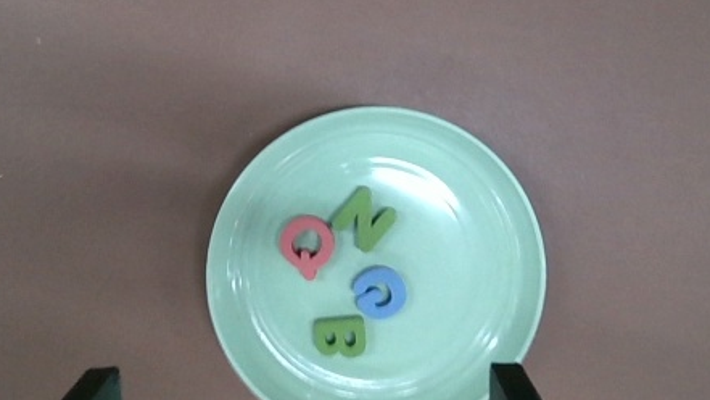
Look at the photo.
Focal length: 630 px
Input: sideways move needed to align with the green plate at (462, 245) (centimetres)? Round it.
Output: 8 centimetres right
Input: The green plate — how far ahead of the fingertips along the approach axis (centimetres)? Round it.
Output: 22 centimetres
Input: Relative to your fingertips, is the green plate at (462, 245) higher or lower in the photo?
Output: higher
